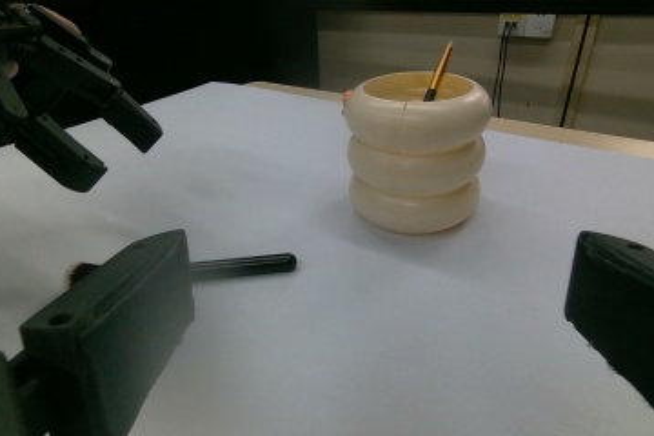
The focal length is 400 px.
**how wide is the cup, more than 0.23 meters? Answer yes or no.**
no

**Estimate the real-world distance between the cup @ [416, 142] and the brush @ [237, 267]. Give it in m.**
0.144

